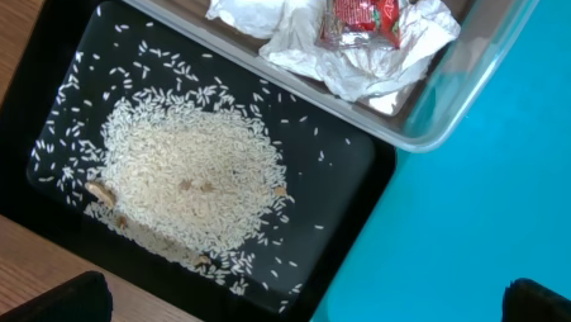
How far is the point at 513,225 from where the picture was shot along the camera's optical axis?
0.315 metres

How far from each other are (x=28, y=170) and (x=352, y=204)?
26.6 centimetres

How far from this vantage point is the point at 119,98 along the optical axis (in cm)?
33.0

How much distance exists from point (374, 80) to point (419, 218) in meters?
0.119

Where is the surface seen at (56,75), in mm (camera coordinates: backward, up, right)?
(-329, 67, -179)

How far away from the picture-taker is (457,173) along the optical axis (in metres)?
0.314

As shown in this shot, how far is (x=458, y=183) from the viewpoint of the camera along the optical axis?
31.5 cm

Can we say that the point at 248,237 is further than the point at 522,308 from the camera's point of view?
Yes

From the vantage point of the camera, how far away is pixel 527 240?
31.5cm

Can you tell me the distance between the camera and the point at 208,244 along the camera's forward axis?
1.117 feet

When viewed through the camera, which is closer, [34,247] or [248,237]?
[248,237]

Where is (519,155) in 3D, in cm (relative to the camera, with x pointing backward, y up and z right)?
(-30.7, 0.4, 18.1)

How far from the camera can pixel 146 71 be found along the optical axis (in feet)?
1.067

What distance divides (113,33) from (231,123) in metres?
0.115

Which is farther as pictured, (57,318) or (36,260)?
(36,260)

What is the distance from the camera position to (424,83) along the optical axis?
0.297 meters

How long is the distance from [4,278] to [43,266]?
3.8cm

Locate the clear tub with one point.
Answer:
(472,60)
